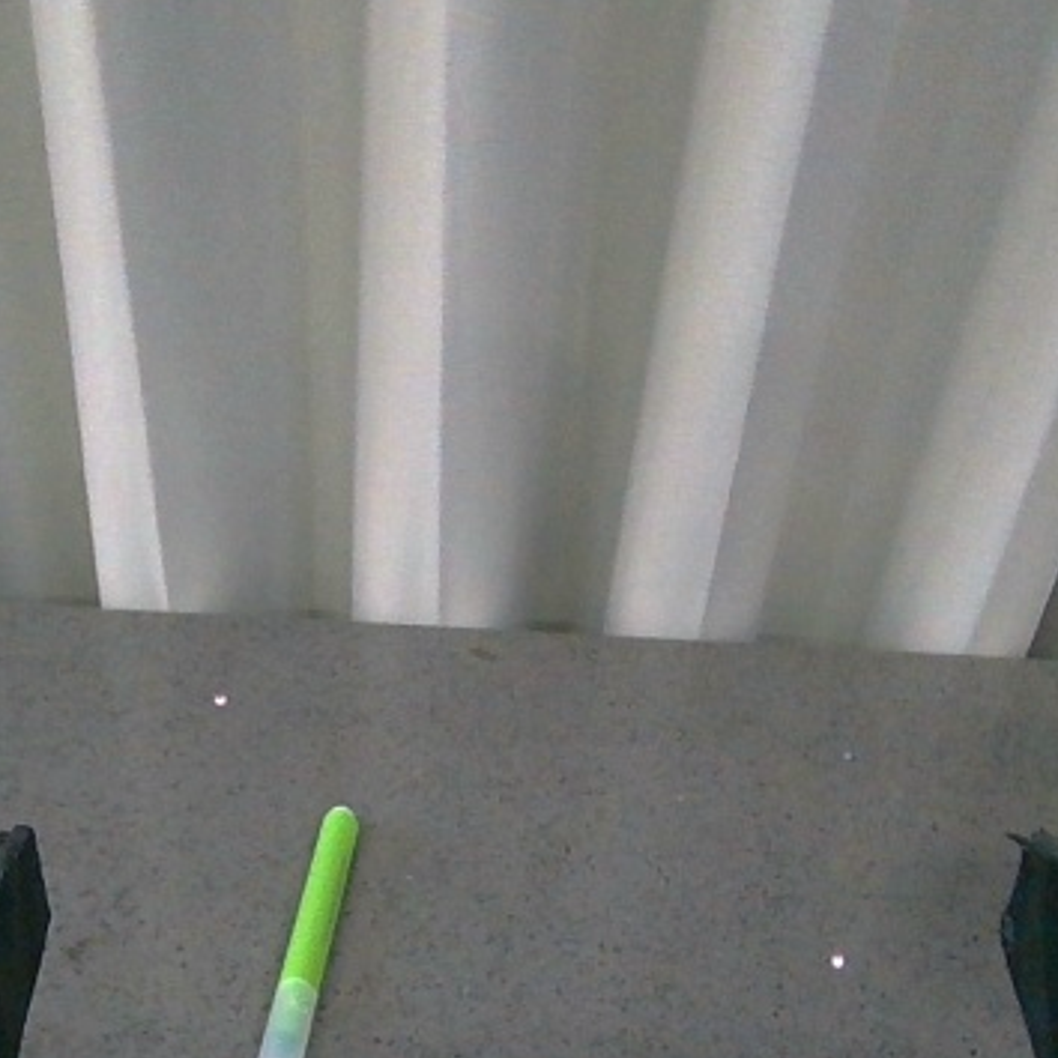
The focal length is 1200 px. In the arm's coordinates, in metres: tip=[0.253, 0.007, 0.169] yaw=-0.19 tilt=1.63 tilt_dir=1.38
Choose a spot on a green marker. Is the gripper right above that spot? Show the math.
Green marker: pixel (282, 1047)
Spot straight below the gripper: below the picture
Error right in the picture ≈ -0.046 m
Error up in the picture ≈ 0.224 m
Picture right, in the arm's axes = (cos(yaw), sin(yaw)) = (cos(-0.19), sin(-0.19)) = (0.982, -0.189)
Picture up, in the arm's axes = (-sin(yaw), cos(yaw)) = (0.189, 0.982)
Move = error right × picture right + error up × picture up = -0.046 × (0.982, -0.189) + 0.224 × (0.189, 0.982) = (-0.003, 0.229) m
Target = tip + move = (0.253, 0.007) + (-0.003, 0.229) = (0.250, 0.236) m
Distance to move = √((-0.003)² + 0.229²) = 0.229 m
Lined up (within 0.02 m)? 0.229 ≥ 0.02, so no
